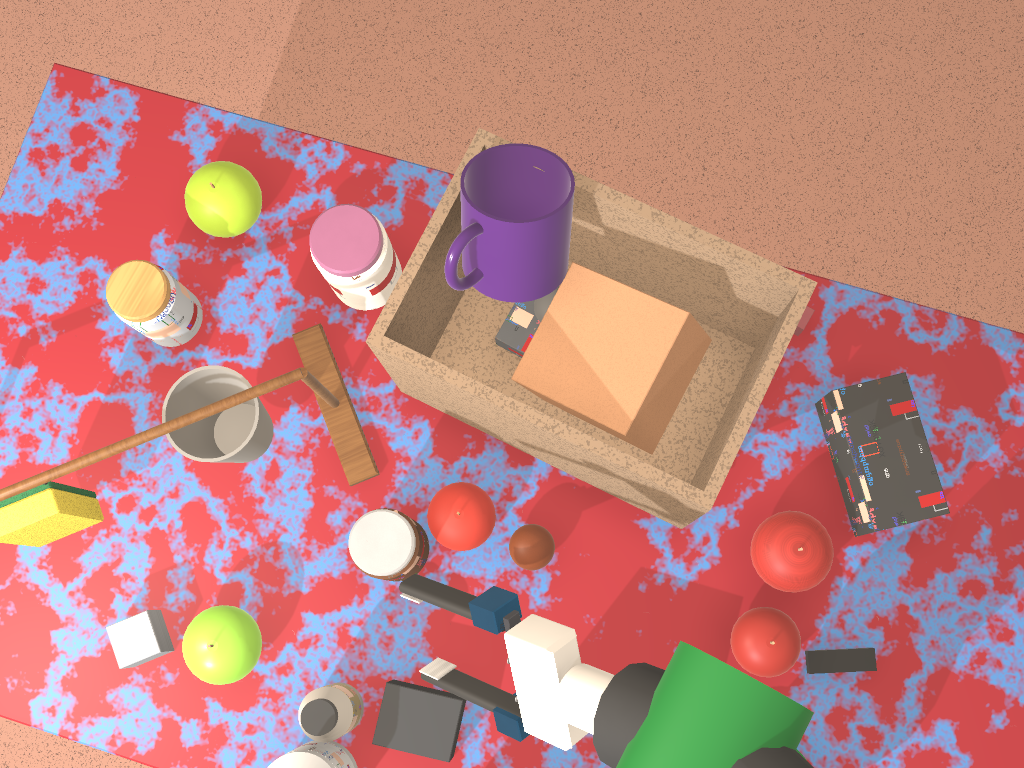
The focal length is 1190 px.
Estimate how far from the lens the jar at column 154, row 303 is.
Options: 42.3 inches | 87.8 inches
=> 42.3 inches
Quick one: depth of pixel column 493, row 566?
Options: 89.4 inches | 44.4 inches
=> 44.4 inches
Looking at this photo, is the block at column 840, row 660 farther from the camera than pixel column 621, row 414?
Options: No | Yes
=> Yes
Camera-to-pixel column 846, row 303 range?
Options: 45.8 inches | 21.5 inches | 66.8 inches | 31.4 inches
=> 45.8 inches
